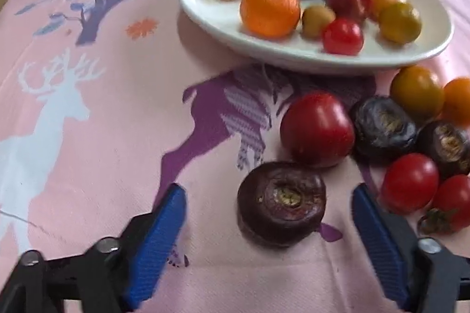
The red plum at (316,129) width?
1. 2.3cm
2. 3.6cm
2
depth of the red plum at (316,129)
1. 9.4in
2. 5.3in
2
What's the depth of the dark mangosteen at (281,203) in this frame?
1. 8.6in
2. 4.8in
2
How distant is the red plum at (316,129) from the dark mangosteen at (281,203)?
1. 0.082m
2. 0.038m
2
